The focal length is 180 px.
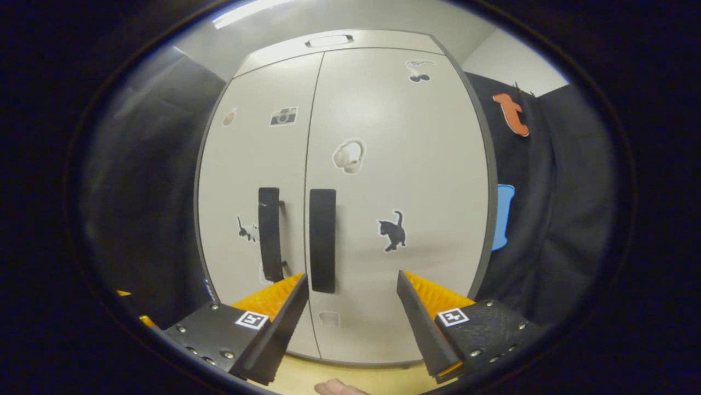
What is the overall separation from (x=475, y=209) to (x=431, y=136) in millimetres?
128

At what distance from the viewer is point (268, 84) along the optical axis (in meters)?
0.244

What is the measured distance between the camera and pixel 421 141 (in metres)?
0.207

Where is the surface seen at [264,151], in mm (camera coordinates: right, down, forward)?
(-136, -88, 240)

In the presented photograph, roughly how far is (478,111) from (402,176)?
0.615ft

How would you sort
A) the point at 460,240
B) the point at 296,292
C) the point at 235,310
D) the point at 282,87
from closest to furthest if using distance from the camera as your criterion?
1. the point at 235,310
2. the point at 296,292
3. the point at 460,240
4. the point at 282,87

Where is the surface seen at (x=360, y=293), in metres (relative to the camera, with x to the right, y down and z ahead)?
(0.012, 0.152, 0.226)

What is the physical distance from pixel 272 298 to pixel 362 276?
150 millimetres

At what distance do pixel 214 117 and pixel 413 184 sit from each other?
421mm

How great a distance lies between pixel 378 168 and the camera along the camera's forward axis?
0.216m

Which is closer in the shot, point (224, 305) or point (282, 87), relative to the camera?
point (224, 305)

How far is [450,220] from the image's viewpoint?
20.4 cm

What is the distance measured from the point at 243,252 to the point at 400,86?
1.316ft

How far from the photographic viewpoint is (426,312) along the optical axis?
78 mm

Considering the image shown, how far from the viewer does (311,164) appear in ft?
0.752

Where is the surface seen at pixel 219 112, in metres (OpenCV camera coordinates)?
(-0.285, -0.218, 0.251)

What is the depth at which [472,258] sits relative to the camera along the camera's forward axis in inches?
7.81

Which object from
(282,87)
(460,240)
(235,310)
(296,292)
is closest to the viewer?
(235,310)

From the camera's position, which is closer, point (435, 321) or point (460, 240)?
point (435, 321)

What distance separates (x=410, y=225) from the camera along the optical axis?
0.212 m

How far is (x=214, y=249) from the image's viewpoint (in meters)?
0.253

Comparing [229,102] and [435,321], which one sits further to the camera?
[229,102]

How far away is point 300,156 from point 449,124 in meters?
0.220
